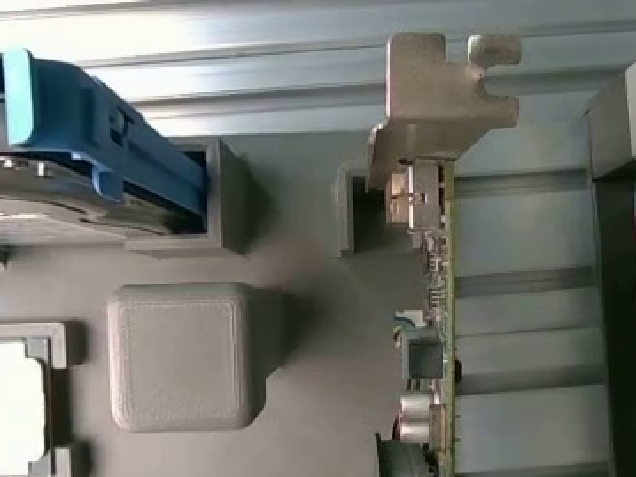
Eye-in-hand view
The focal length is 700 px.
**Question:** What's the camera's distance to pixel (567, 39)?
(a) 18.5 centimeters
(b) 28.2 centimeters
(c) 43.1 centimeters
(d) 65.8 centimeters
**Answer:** b

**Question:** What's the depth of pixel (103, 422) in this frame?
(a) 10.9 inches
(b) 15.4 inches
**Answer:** a

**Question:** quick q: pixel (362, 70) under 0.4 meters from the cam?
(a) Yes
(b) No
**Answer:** a

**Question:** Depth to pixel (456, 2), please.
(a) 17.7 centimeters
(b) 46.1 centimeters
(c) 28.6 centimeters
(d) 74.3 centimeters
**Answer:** c

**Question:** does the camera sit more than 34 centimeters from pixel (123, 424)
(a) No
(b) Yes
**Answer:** a

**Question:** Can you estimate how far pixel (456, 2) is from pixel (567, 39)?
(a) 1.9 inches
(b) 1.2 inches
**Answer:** a

